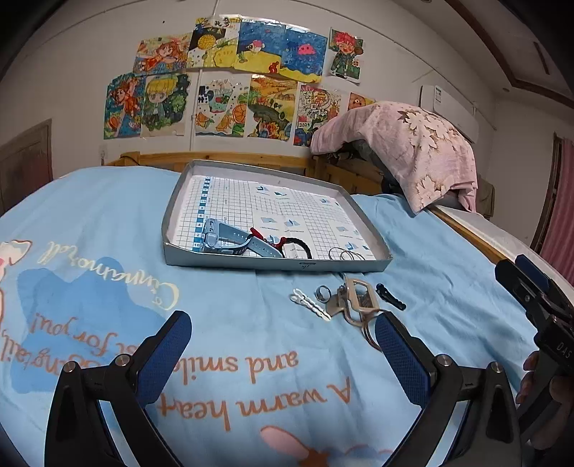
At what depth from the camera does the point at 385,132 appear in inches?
23.42

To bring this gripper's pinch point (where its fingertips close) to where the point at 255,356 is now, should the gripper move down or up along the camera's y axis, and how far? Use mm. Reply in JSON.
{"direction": "down", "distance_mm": 60}

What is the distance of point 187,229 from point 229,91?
1.001 metres

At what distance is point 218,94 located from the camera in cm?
89.1

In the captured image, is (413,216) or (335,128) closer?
(413,216)

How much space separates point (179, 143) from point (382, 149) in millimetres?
968

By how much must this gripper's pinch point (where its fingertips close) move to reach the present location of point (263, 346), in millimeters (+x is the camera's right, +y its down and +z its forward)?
(-18, 54, 60)

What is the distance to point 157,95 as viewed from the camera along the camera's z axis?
78.8 cm

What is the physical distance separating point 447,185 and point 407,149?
0.161 meters

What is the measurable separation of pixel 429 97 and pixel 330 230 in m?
1.561

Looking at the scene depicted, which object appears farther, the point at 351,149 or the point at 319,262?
the point at 351,149

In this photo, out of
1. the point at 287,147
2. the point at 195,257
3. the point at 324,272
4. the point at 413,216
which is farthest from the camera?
the point at 287,147

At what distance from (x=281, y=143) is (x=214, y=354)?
1175 millimetres

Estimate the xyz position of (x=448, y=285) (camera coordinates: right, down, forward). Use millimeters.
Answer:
(247, 54, 261)

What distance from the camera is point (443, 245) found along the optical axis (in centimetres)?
38.2

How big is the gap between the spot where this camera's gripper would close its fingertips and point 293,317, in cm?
10.9

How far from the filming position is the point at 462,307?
0.748 feet

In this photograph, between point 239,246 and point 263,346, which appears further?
point 239,246

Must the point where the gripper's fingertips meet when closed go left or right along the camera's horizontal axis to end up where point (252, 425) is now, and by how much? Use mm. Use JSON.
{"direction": "left", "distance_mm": 22}

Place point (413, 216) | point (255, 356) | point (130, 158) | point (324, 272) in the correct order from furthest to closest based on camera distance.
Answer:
point (130, 158) > point (413, 216) > point (324, 272) > point (255, 356)

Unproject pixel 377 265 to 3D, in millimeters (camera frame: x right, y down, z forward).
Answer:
(150, 25, 332)

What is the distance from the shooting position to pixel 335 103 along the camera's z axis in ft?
3.498

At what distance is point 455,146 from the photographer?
51.1cm

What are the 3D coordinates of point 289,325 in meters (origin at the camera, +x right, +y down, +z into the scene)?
(0.006, 0.078, 0.219)

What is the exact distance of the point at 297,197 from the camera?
0.456 m

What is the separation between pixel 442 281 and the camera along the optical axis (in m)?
0.273

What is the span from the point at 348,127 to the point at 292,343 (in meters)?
0.853
